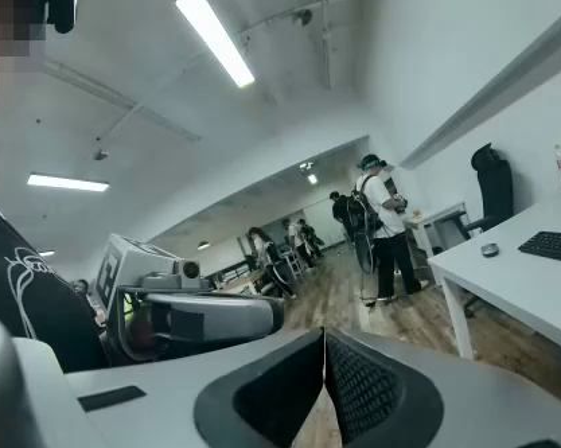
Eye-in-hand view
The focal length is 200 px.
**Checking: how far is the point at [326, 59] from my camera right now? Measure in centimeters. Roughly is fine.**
228 centimeters

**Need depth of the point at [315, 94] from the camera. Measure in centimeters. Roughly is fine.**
301 centimeters

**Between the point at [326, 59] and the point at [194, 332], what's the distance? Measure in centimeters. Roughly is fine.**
318 centimeters

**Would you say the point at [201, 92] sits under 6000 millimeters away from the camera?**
yes

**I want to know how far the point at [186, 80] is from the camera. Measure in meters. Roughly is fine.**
2.30 meters

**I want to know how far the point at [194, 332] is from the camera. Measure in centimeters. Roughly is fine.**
14 centimeters

